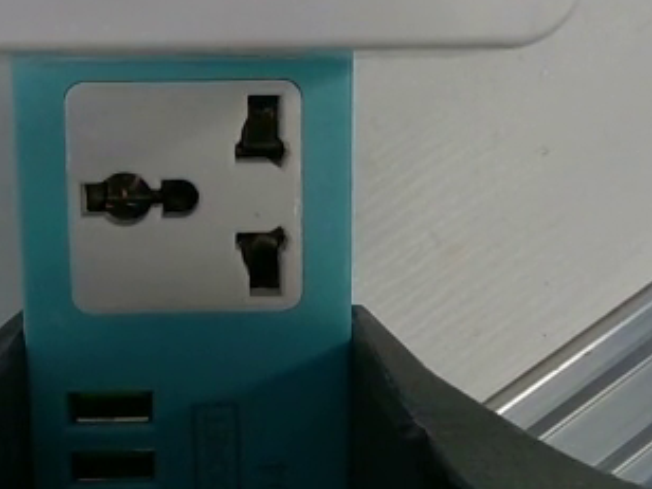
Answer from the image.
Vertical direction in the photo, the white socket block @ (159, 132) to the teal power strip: down.
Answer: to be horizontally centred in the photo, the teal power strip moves right.
